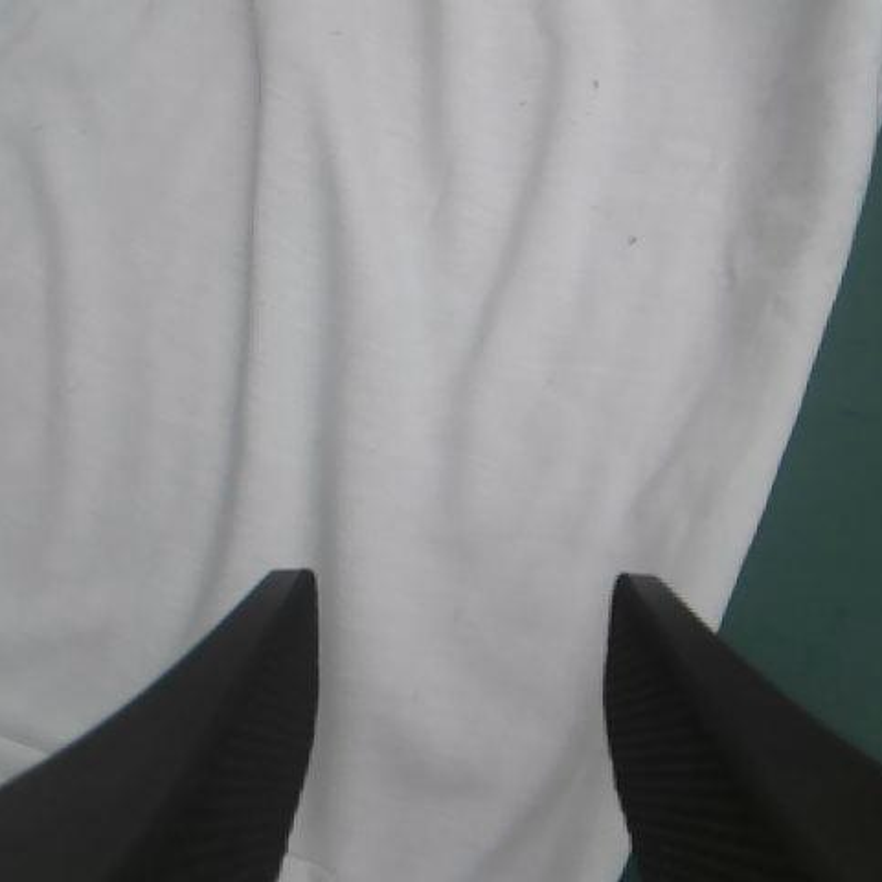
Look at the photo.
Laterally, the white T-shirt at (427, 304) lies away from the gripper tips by 0.9 centimeters left.
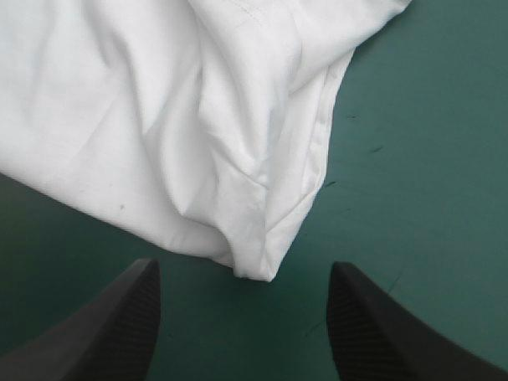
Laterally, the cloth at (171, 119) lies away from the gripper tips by 3.8 centimeters left.
